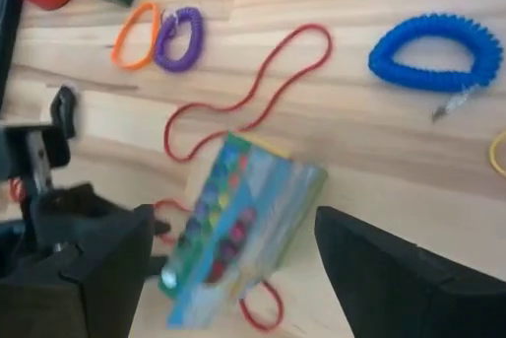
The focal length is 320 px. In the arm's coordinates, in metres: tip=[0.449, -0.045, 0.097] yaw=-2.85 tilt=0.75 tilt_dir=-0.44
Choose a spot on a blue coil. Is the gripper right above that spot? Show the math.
Blue coil: pixel (452, 27)
Going straight down, the gripper lands at: (325, 209)
Error right in the image ≈ 0.069 m
Error up in the image ≈ 0.093 m
Image right, in the arm's axes = (cos(yaw), sin(yaw)) = (cos(-2.85), sin(-2.85)) = (-0.958, -0.287)
Image up, in the arm's axes = (-sin(yaw), cos(yaw)) = (0.287, -0.958)
Move = error right × image right + error up × image up = 0.069 × (-0.958, -0.287) + 0.093 × (0.287, -0.958) = (-0.039, -0.109) m
Target = tip + move = (0.449, -0.045) + (-0.039, -0.109) = (0.410, -0.154) m
Length of the move = √((-0.039)² + (-0.109)²) = 0.116 m
Lined up (within 0.02 m)? 0.116 ≥ 0.02, so no
